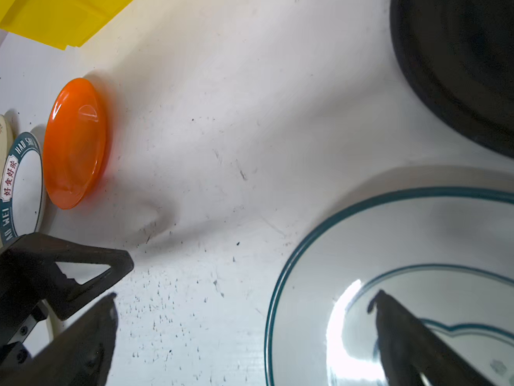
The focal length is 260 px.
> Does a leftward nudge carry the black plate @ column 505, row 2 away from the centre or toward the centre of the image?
toward the centre
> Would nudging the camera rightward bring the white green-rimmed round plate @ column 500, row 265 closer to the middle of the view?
yes
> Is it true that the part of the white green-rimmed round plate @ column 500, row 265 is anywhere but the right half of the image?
no
